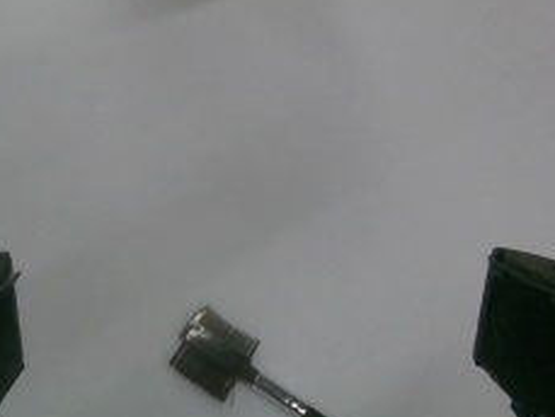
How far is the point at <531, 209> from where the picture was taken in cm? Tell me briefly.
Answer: Close to 24.7 cm.
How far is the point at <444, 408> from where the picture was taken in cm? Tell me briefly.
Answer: Close to 19.8 cm.
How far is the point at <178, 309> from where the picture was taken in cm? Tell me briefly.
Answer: Close to 18.4 cm.
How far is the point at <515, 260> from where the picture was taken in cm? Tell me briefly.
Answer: Close to 9.3 cm.
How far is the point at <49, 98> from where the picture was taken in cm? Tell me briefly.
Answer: Close to 20.3 cm.
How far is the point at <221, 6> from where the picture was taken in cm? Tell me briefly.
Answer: Close to 24.7 cm.
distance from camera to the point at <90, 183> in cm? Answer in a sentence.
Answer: It's about 19.4 cm away.
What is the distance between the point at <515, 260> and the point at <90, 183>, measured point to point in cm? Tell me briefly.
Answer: Estimated: 15.0 cm.
